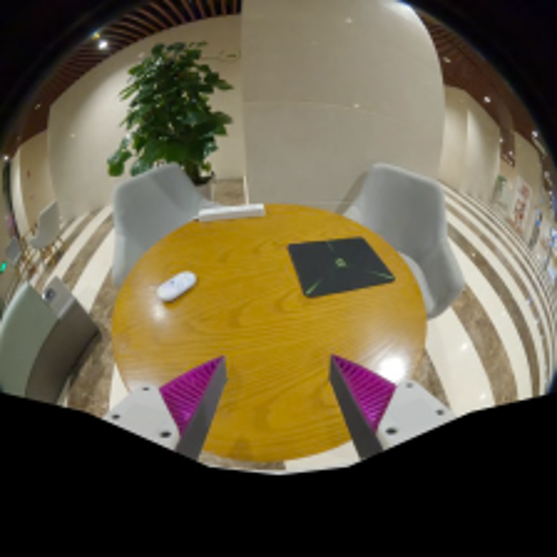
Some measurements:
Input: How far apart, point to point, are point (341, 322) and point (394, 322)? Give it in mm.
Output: about 122 millimetres
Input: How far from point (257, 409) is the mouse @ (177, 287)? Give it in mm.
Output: about 322 millimetres
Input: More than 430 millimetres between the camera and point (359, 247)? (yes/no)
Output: yes
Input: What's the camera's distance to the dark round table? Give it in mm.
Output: no dark round table visible
